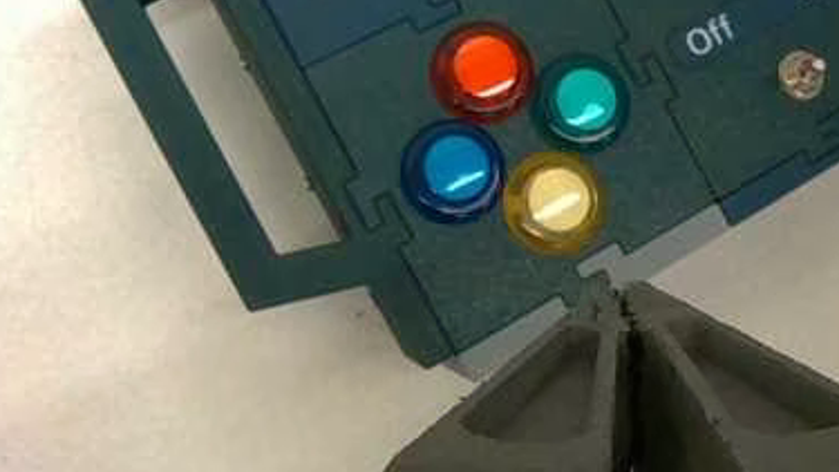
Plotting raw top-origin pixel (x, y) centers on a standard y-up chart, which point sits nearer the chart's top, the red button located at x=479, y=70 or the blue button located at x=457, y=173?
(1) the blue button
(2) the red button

(1) the blue button

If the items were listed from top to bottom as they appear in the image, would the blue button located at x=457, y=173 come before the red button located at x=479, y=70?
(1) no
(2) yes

(1) no

